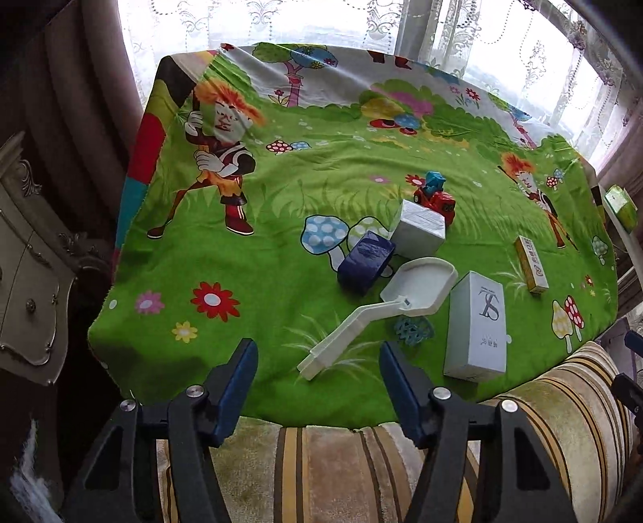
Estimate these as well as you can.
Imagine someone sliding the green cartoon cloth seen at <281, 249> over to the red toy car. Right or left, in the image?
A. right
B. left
A.
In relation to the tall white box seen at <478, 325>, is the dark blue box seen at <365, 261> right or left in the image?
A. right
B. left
B.
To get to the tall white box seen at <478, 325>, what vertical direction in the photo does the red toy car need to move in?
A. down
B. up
A.
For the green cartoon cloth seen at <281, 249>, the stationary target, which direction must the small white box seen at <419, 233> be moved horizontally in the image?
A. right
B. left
B.
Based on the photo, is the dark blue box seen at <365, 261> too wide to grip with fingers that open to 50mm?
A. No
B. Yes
A.
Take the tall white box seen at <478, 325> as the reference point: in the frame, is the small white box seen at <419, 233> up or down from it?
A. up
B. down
A.
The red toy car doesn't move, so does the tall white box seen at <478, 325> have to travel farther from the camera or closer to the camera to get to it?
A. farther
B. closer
A.
